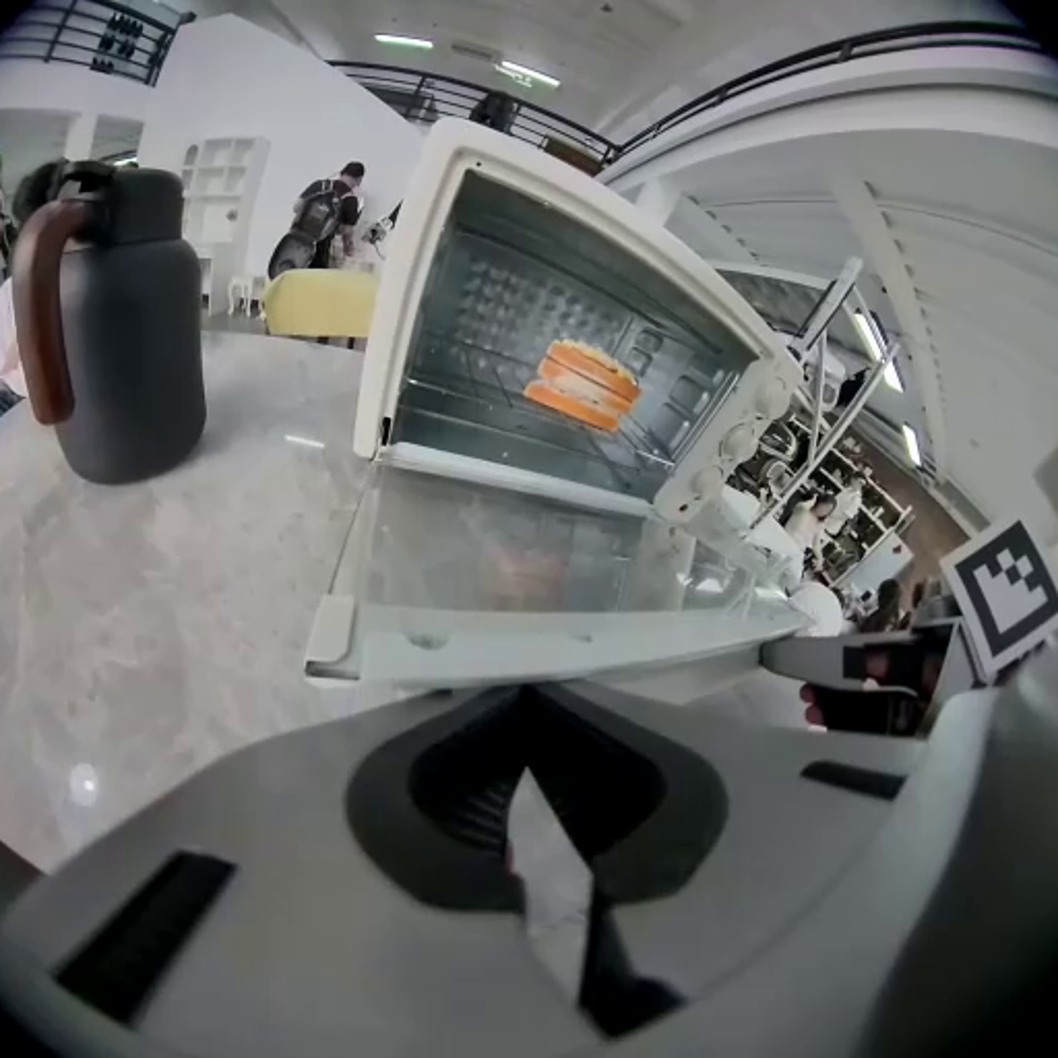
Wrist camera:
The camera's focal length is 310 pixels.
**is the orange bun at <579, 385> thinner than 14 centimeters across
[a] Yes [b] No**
[a]

